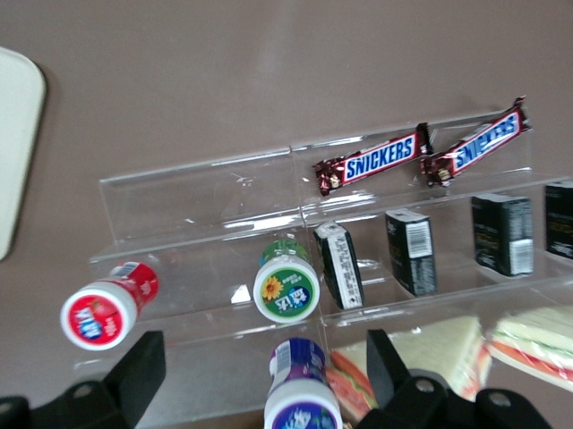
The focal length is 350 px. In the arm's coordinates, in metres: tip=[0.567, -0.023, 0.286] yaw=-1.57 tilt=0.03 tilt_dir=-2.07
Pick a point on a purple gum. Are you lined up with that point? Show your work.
Purple gum: pixel (300, 398)
Going straight down, the gripper lands at: (275, 256)
Gap right in the image ≈ 0.016 m
Gap up in the image ≈ -0.082 m
Image right, in the arm's axes = (cos(yaw), sin(yaw)) = (cos(-1.57), sin(-1.57)) = (0.001, -1.000)
Image up, in the arm's axes = (-sin(yaw), cos(yaw)) = (1.000, 0.001)
Move = gap right × image right + gap up × image up = 0.016 × (0.001, -1.000) + (-0.082) × (1.000, 0.001) = (-0.082, -0.016) m
Target = tip + move = (0.567, -0.023) + (-0.082, -0.016) = (0.485, -0.039) m
Length of the move = √((-0.082)² + (-0.016)²) = 0.084 m
Lined up (within 0.02 m)? 0.084 ≥ 0.02, so no
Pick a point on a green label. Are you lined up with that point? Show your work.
Green label: pixel (286, 288)
Going straight down, the gripper lands at: (275, 256)
Gap right in the image ≈ 0.009 m
Gap up in the image ≈ -0.025 m
Image right, in the arm's axes = (cos(yaw), sin(yaw)) = (cos(-1.57), sin(-1.57)) = (0.001, -1.000)
Image up, in the arm's axes = (-sin(yaw), cos(yaw)) = (1.000, 0.001)
Move = gap right × image right + gap up × image up = 0.009 × (0.001, -1.000) + (-0.025) × (1.000, 0.001) = (-0.025, -0.009) m
Target = tip + move = (0.567, -0.023) + (-0.025, -0.009) = (0.542, -0.032) m
Length of the move = √((-0.025)² + (-0.009)²) = 0.027 m
Lined up (within 0.02 m)? 0.027 ≥ 0.02, so no
